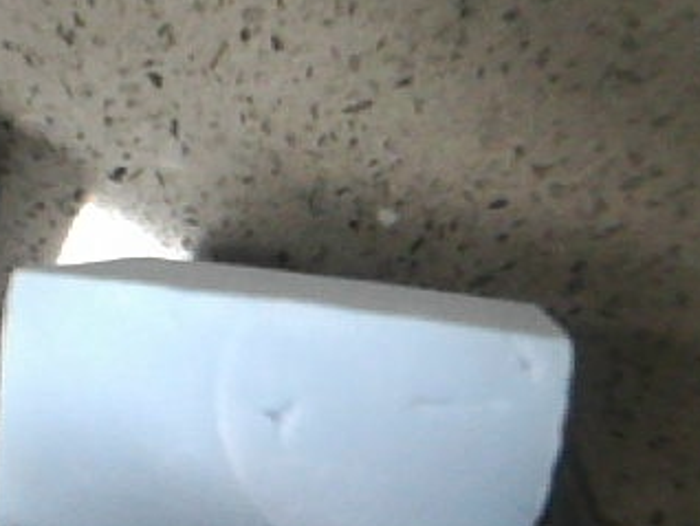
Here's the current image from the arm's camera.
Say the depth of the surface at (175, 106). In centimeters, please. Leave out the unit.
18.4
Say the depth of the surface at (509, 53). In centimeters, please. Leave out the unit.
18.0
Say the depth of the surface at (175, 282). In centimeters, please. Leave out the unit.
11.9
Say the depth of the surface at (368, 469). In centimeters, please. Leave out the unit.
11.3
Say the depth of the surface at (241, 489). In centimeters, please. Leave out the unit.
11.4
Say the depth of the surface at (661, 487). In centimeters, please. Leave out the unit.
18.3
